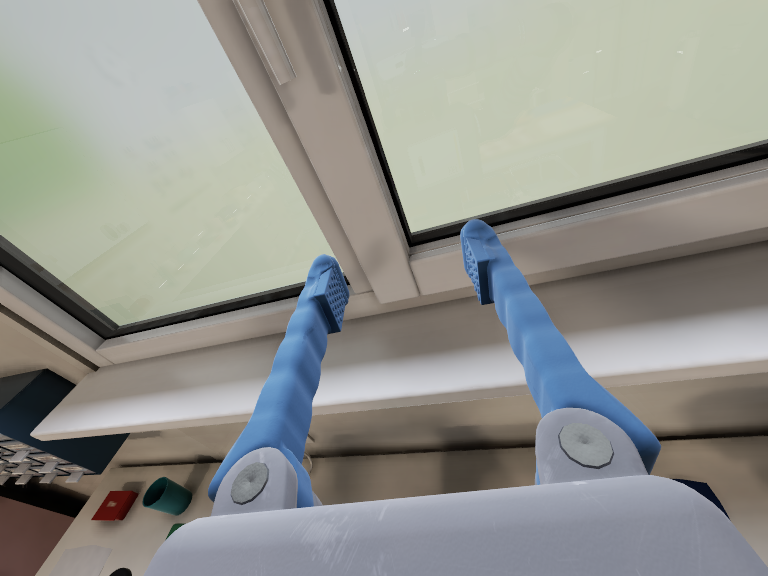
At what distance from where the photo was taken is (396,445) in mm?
773

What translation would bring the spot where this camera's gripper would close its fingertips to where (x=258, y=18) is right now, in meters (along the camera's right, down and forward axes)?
(-0.095, -0.167, 0.025)

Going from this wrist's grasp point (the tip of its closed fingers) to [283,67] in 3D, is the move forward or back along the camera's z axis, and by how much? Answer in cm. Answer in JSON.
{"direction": "forward", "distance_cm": 4.3}

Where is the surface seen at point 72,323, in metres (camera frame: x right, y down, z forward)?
(-0.623, 0.071, 0.596)

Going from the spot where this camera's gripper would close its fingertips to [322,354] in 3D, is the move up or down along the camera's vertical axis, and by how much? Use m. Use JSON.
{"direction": "down", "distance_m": 0.045}

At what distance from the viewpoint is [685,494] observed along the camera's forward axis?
4.4cm

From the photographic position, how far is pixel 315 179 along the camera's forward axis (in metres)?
0.342

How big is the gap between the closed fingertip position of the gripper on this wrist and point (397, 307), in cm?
29.1

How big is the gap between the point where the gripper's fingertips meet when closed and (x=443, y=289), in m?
0.239

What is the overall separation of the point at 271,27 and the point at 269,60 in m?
0.019

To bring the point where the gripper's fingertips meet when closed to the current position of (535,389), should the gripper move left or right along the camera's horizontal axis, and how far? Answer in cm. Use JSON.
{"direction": "right", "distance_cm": 3.6}

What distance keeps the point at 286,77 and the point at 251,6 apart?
4.1 centimetres

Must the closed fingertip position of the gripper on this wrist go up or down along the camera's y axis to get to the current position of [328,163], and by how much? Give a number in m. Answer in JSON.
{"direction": "up", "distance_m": 0.114}

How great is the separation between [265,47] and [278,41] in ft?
0.034

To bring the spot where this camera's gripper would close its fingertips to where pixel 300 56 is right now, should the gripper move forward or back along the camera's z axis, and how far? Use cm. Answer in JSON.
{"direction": "forward", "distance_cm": 7.6}

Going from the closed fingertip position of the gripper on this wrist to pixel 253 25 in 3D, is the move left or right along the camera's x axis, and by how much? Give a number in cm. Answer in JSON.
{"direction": "left", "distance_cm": 9.9}

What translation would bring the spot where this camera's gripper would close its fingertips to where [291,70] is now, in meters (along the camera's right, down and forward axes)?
(-0.079, -0.149, 0.047)

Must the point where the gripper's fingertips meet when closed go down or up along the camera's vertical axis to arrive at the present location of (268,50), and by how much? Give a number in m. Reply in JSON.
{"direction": "up", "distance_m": 0.154}

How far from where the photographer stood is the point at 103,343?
63.2 centimetres

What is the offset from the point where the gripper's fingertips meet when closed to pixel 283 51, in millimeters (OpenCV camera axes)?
(-83, -157, 40)
